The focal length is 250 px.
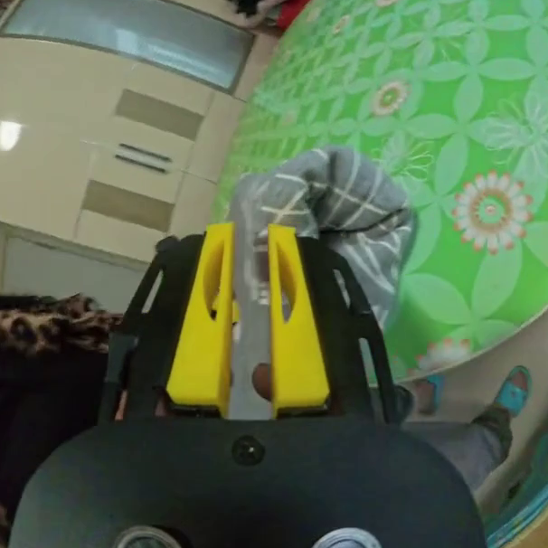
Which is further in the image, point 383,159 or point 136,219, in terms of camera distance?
point 136,219

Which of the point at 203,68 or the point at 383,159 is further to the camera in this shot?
the point at 203,68

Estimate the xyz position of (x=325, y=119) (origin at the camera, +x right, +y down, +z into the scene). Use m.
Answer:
(0.094, -0.262, 0.383)

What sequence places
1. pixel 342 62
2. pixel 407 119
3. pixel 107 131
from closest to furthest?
pixel 407 119
pixel 342 62
pixel 107 131

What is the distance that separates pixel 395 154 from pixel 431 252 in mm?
123

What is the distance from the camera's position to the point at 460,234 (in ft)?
0.573

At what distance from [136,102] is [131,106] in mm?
29

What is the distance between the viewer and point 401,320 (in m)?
0.209

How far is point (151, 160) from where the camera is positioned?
3.398 ft

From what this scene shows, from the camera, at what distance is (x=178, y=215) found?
45.62 inches

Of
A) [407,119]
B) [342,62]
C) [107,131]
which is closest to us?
[407,119]

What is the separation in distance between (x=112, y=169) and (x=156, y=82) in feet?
1.633

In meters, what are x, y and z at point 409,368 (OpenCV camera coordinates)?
(0.116, 0.080, 0.193)

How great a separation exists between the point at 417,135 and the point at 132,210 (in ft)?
3.866

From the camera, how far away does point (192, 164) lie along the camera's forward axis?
1.129m

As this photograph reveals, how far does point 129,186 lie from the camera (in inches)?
40.13

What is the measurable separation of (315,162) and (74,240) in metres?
1.260

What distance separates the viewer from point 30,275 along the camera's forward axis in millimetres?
1385

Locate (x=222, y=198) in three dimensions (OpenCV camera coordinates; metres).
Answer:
(-0.194, -0.283, 0.909)

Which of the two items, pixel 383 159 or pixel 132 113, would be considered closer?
pixel 383 159

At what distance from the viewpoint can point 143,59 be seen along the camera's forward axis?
87.8 cm

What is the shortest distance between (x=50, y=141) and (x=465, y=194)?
1.448m

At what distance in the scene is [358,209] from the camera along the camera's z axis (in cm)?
18.8
